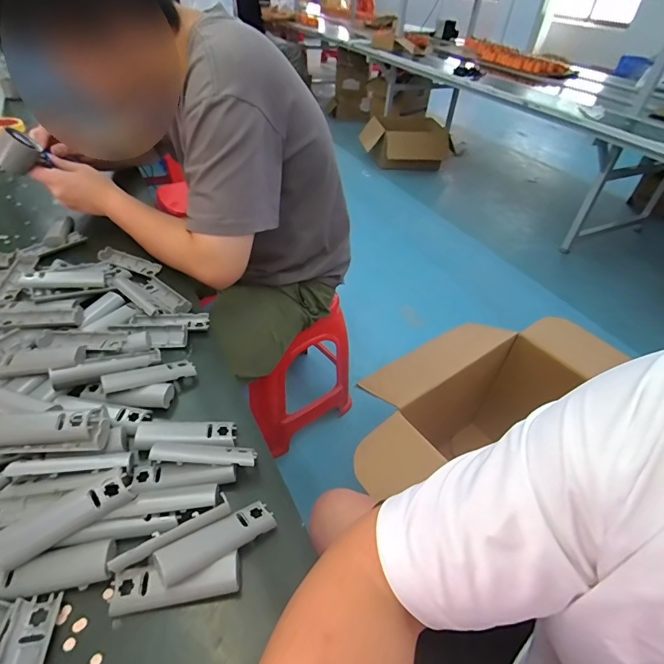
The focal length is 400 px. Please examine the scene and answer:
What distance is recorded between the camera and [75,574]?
33.6 centimetres

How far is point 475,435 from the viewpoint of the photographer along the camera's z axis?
4.608ft

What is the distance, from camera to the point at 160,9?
689 millimetres

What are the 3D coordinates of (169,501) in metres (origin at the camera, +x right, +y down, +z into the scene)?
(-0.154, 0.161, 0.375)

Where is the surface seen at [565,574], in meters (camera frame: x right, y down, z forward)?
(0.142, 0.147, 0.240)

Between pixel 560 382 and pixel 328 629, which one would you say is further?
pixel 560 382

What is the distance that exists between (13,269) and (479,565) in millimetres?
764

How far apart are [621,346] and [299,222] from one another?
227.5 centimetres

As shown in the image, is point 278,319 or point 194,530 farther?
point 278,319

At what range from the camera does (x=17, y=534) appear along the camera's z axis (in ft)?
1.109

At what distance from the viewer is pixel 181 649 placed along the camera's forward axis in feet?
1.036

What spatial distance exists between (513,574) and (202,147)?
2.115ft

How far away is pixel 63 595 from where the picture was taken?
33.1 cm

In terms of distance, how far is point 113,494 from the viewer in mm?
360

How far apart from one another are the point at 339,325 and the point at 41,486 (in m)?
0.885

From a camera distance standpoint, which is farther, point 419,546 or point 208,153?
point 208,153

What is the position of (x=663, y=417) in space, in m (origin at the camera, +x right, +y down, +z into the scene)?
(0.169, 0.043, 0.202)

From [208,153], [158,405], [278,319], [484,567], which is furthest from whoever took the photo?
[278,319]

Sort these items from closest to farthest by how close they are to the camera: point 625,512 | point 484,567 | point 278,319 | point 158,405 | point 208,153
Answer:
point 625,512, point 484,567, point 158,405, point 208,153, point 278,319

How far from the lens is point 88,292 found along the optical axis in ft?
1.951

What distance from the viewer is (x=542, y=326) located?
1.164 meters

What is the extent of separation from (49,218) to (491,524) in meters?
0.947

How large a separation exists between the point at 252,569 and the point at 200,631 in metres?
0.058
